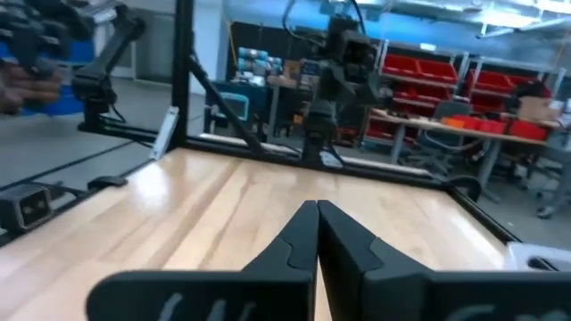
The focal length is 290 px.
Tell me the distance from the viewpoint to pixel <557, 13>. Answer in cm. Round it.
I'd estimate 384 cm.

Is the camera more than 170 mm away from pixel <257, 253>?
Yes.

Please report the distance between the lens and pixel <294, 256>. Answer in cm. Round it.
About 6 cm.

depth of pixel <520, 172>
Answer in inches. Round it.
That's 144 in.

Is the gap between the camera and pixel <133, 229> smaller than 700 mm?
Yes.

